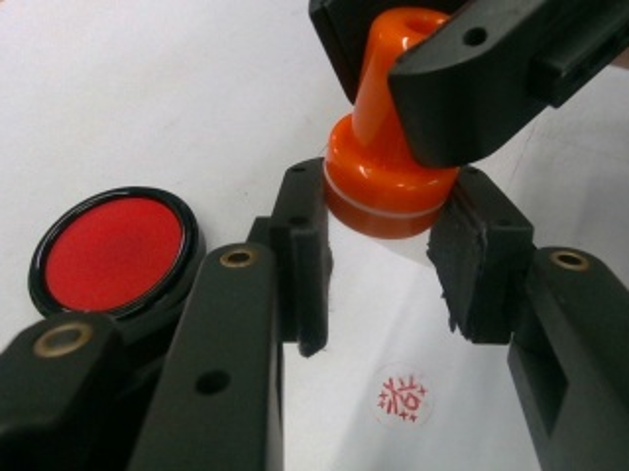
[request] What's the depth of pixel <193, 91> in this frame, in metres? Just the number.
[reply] 0.261
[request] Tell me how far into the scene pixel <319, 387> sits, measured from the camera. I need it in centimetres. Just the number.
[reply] 15.6
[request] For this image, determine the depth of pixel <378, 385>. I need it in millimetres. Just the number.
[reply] 154
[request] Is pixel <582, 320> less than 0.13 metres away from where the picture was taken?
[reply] Yes
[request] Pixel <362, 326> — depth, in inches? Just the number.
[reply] 6.6
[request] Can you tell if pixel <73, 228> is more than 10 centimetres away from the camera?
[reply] Yes
